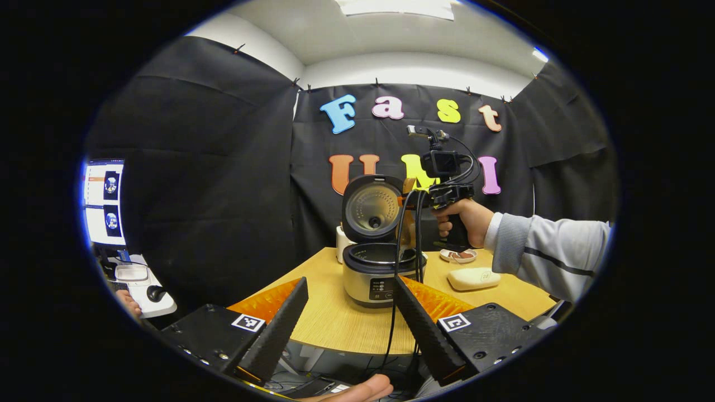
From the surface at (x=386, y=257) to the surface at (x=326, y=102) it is one hundred twenty-three centimetres.
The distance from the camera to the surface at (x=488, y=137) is ninety-six centimetres.
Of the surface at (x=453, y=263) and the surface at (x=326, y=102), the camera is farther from the surface at (x=326, y=102).
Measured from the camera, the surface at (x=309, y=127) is one hundred eleven centimetres away.
